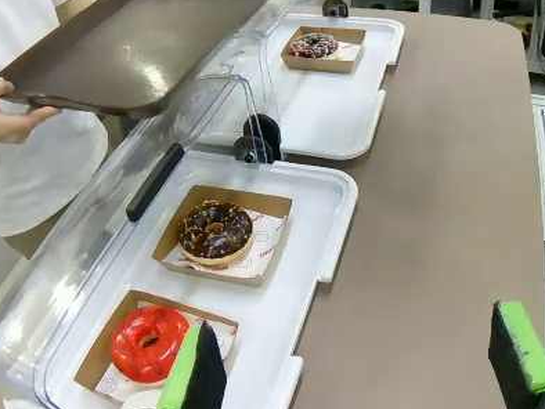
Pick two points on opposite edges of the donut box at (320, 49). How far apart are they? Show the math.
Physical span ≈ 15.4 cm
Edge pixels: (284, 48), (361, 51)
Span in pixels = sqrt((361 - 284)^2 + (51 - 48)^2) = 77 px
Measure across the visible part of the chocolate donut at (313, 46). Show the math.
Physical span ≈ 9.2 cm
Edge pixels: (291, 45), (338, 45)
Span in pixels = 338 - 291 = 47 px
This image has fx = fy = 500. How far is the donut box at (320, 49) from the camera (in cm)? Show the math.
Depth = focal length * physical span / span in pixels = 500 * 15.4 / 77 = 100.0 cm
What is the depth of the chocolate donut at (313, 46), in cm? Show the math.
Depth = focal length * physical span / span in pixels = 500 * 9.2 / 47 = 97.9 cm
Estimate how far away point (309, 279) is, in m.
0.57
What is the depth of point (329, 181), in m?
0.67
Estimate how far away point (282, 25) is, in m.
1.08
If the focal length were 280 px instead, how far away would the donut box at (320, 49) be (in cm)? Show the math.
Depth = focal length * physical span / span in pixels = 280 * 15.4 / 77 = 56.0 cm
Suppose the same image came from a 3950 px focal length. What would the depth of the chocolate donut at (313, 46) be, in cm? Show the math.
Depth = focal length * physical span / span in pixels = 3950 * 9.2 / 47 = 773.2 cm
